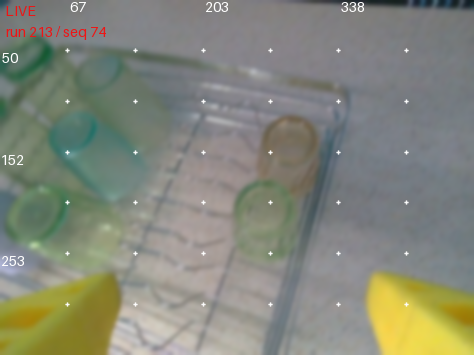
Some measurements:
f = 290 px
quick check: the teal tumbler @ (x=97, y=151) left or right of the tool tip I'd say left.
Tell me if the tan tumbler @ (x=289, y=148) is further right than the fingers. yes
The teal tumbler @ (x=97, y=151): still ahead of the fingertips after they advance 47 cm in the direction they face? no
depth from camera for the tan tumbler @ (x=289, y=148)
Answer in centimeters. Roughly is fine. 28 cm or so.
